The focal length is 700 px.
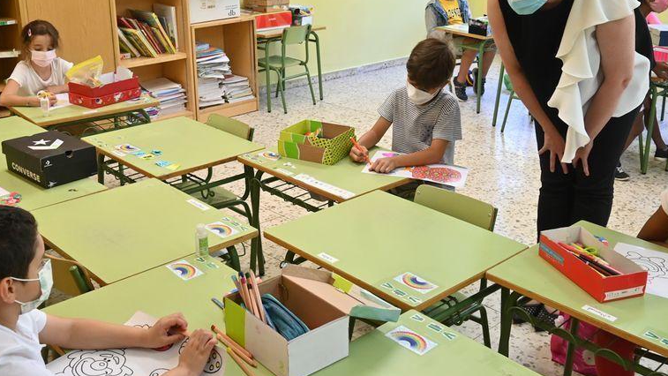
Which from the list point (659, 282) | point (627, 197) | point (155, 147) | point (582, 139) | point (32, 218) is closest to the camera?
point (32, 218)

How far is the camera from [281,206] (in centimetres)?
434

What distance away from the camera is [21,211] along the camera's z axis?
5.08 feet

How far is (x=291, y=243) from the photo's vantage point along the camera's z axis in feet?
7.46

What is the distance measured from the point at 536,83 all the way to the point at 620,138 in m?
0.37

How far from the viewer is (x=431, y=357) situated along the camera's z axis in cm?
170

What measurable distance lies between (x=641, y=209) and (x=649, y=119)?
988 millimetres

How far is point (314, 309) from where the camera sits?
68.8 inches

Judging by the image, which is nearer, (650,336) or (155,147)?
(650,336)

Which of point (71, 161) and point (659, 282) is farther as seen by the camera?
point (71, 161)

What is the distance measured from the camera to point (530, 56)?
101 inches

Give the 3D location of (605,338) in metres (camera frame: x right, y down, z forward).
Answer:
(0.87, 0.48, 2.27)

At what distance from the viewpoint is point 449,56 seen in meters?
3.03

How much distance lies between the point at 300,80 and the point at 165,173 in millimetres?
4624

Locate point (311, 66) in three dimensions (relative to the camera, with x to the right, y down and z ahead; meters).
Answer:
(-0.24, -1.30, 7.39)

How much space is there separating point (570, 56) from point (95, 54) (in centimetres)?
379

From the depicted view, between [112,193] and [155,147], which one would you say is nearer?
[112,193]

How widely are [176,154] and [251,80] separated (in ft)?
10.6

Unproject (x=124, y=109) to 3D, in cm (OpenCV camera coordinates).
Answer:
(-117, -44, 386)

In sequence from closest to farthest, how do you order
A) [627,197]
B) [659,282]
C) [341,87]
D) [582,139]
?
[659,282] → [582,139] → [627,197] → [341,87]

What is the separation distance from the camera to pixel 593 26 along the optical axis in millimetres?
2307

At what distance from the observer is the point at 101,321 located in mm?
1772

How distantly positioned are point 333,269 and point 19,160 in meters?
1.52
